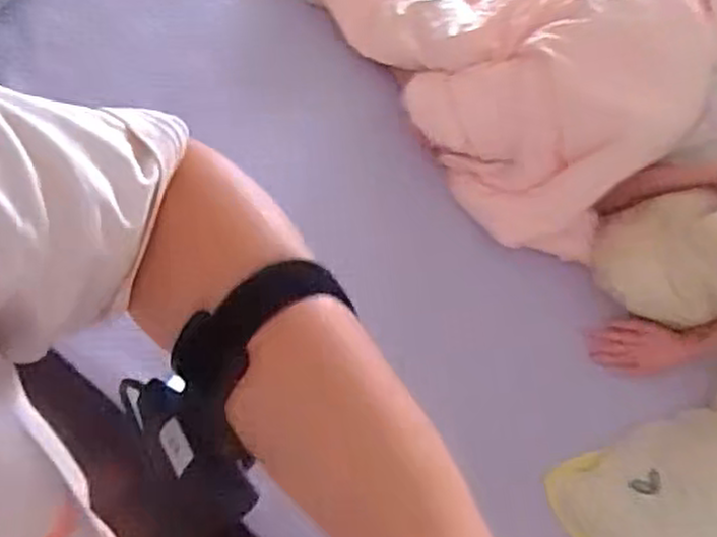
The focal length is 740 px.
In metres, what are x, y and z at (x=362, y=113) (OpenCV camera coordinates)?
(0.004, -0.298, 1.380)

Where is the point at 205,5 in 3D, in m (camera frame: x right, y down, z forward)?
(-0.320, -0.554, 1.469)

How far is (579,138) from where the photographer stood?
1117mm

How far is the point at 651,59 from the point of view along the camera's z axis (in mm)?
1030

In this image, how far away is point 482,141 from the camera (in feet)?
4.057

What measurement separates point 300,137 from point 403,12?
0.313m

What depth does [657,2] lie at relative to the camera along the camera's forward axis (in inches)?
41.83

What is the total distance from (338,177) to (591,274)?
1.568ft

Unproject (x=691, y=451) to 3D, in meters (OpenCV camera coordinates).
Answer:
(0.422, 0.223, 1.072)

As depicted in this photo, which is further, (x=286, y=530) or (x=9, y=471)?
(x=286, y=530)

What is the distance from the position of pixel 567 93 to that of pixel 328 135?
0.483 metres

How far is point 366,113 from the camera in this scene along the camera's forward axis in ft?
4.517

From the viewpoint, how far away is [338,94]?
140.1cm

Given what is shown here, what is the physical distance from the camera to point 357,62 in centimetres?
137.9

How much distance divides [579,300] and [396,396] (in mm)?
996

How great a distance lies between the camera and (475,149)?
4.103ft

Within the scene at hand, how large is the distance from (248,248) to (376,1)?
3.748ft

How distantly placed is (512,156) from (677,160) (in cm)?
24.8

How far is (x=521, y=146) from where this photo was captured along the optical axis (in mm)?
1188
